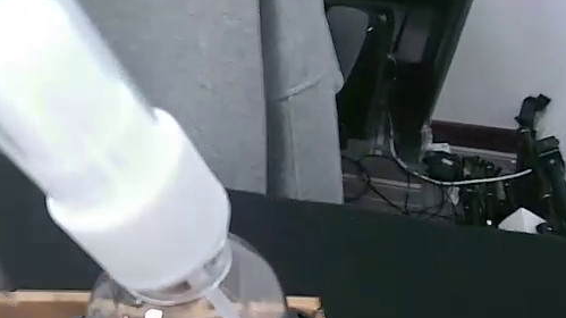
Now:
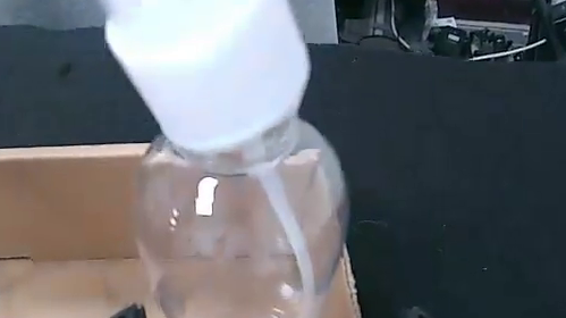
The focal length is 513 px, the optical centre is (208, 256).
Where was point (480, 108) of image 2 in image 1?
[450, 252]
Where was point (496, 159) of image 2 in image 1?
[463, 296]
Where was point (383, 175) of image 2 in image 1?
[371, 305]
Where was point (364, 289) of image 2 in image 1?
out of view
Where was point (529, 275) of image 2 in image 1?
out of view
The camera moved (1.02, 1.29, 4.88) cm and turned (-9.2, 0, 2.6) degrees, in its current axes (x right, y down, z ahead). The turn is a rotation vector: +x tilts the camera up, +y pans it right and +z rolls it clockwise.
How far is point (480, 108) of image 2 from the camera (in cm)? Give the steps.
Same point in image 1: (450, 252)
Lens distortion: small
Corrected for the turn = (450, 252) rotated by (9.2, 0, -2.6) degrees = (452, 158)
Shift in y = 158 − 108 = 50 px
Pixels from centre = 158 − 256 = -98 px
Depth = (focal length × move down − pixels from centre × move ahead) / shift = (513 × 1.29 − (-98) × 4.88) / 50 = (661.77 − (-478.24)) / 50 = 1140.01 / 50 = 22.8 cm
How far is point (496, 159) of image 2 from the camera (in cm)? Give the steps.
Same point in image 1: (463, 296)
Lens distortion: small
Corrected for the turn = (463, 296) rotated by (9.2, 0, -2.6) degrees = (463, 202)
Shift in y = 202 − 159 = 43 px
Pixels from centre = 202 − 256 = -54 px
Depth = (focal length × move down − pixels from centre × move ahead) / shift = (513 × 1.29 − (-54) × 4.88) / 43 = (661.77 − (-263.52)) / 43 = 925.29 / 43 = 21.5 cm
